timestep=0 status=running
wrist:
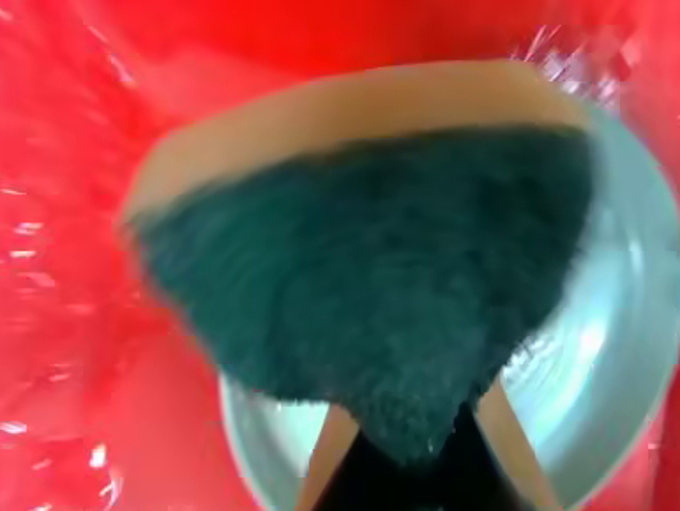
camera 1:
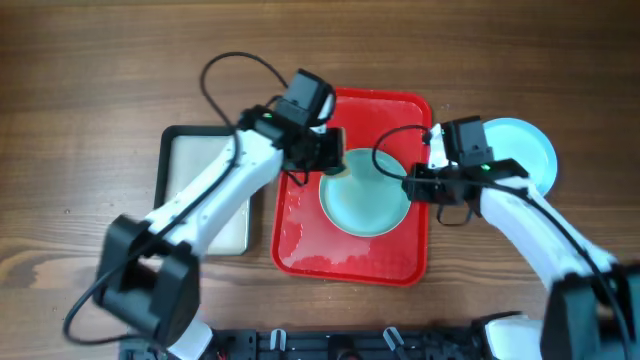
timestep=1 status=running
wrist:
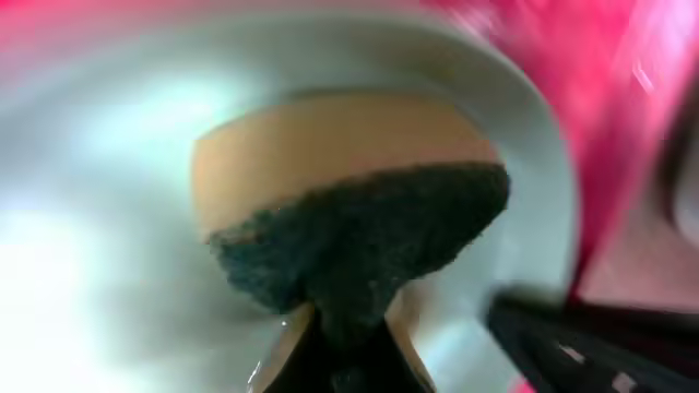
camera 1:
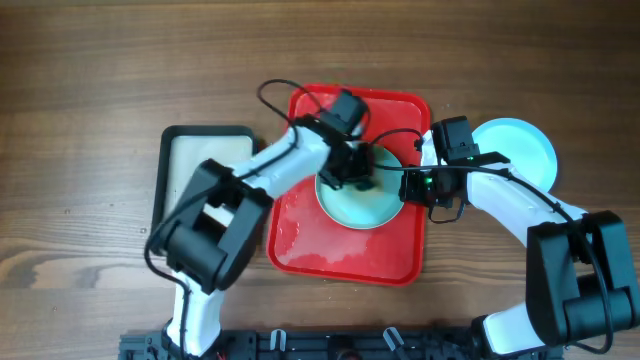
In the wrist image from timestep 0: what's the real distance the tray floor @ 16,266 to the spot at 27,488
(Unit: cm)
6.9 centimetres.
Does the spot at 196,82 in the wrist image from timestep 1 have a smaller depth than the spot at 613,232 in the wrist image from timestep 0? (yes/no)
Yes.
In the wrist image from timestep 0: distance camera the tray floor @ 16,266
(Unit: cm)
17.2 centimetres.
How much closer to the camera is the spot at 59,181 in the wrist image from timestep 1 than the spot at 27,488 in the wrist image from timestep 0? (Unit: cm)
11.1 centimetres.
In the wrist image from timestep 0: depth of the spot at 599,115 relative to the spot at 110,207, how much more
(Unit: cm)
3.0 centimetres.
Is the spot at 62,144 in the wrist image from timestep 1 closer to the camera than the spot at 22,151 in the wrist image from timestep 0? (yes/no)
Yes.
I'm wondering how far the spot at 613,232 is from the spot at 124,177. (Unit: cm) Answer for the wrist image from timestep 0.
17.7 centimetres.
